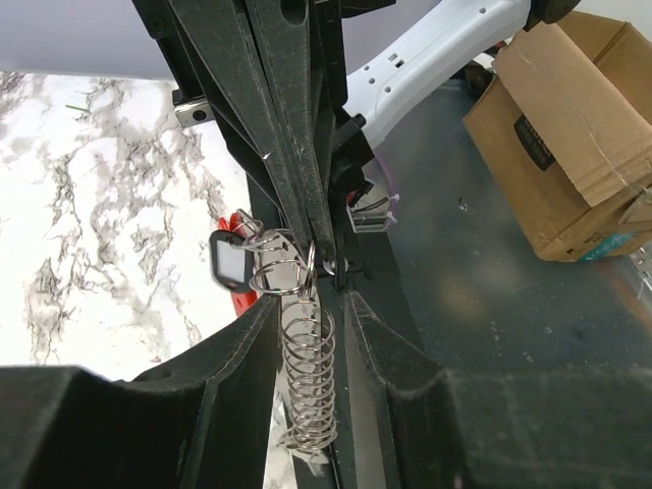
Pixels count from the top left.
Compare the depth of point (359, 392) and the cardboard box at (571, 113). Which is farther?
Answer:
The cardboard box at (571, 113)
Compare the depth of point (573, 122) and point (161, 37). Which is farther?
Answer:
Point (573, 122)
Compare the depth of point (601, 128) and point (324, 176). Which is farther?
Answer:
Point (601, 128)
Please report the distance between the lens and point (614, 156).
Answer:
414 mm
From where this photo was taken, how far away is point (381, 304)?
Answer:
449 mm
